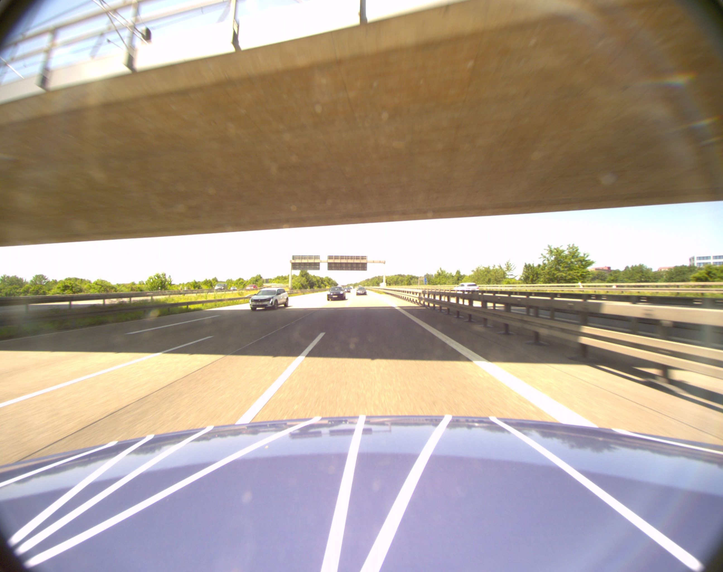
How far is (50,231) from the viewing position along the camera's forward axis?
1607 centimetres

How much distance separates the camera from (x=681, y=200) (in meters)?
11.7

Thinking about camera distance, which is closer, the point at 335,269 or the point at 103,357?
the point at 103,357

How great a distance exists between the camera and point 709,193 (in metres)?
10.8

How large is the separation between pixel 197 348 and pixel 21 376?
10.5 ft

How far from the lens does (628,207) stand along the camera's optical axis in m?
12.7

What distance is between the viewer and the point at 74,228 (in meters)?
15.5

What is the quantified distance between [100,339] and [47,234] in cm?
1462

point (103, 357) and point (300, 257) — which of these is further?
point (300, 257)

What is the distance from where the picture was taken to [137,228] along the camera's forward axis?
15.6 meters

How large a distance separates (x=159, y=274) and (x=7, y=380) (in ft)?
164

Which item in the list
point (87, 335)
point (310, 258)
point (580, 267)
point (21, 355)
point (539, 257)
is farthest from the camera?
point (310, 258)

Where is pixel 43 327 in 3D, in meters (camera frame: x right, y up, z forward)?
(-14.32, -1.73, 11.38)

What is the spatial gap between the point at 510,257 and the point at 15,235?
201ft

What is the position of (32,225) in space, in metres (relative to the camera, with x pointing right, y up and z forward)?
(-19.15, 3.64, 14.73)

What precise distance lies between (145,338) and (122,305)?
37.7 ft

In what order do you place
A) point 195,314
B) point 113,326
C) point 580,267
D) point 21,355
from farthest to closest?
point 580,267 > point 195,314 > point 113,326 > point 21,355

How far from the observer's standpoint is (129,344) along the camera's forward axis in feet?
27.6

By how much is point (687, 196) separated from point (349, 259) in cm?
5127

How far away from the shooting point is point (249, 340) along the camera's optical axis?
333 inches

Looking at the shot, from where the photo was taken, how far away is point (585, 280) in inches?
1246

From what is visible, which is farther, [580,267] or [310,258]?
[310,258]

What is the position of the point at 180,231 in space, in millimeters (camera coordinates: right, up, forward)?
(-11732, 3657, 16303)
